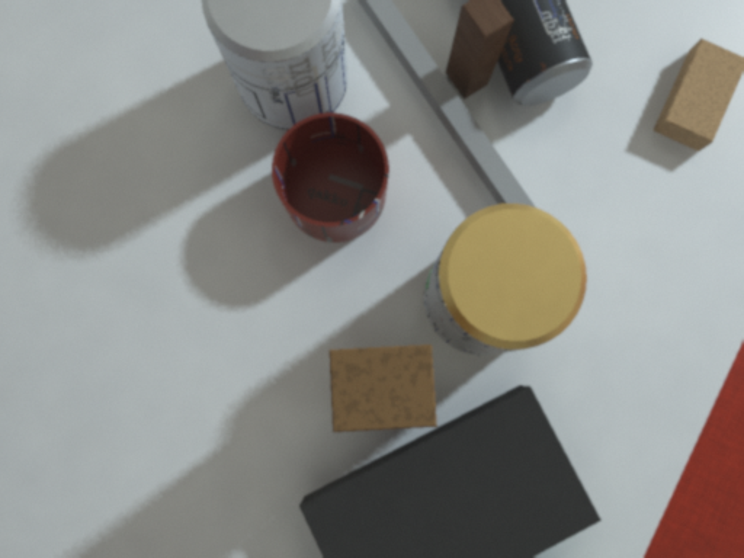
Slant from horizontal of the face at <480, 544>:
0°
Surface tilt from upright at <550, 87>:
0°
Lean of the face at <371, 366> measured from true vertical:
90°
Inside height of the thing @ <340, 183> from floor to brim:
49 mm
